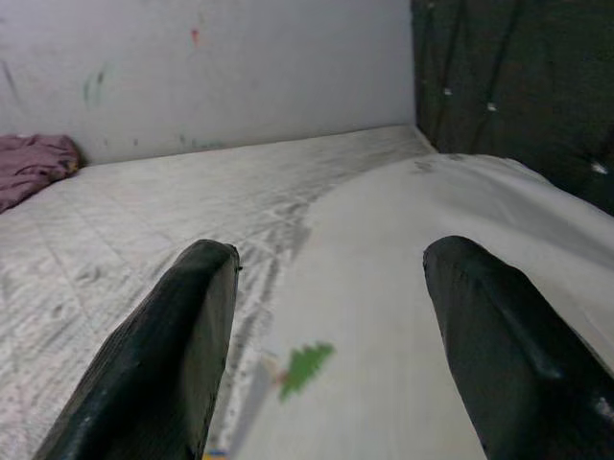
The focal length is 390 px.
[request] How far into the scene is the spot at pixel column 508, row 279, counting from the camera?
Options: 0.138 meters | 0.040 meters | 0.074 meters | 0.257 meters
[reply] 0.074 meters
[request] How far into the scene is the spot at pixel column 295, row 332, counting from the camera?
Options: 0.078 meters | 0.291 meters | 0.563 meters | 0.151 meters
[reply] 0.291 meters
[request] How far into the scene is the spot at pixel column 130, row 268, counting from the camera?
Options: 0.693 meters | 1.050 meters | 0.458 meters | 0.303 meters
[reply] 0.693 meters
